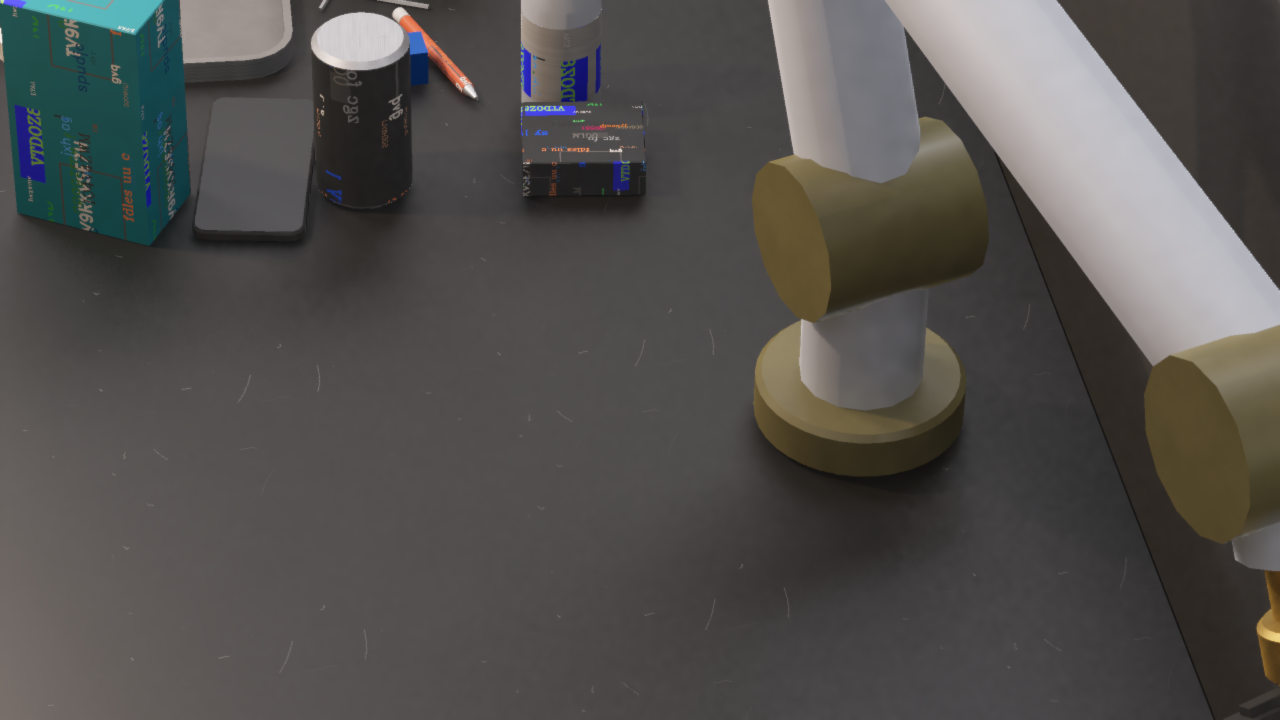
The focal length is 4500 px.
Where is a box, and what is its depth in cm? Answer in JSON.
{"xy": [583, 148], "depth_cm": 307.4}
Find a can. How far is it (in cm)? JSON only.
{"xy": [362, 110], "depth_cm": 300.7}
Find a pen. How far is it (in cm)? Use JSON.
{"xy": [437, 55], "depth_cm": 319.2}
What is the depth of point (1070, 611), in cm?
275.3
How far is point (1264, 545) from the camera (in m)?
2.373
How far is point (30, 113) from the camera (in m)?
2.995
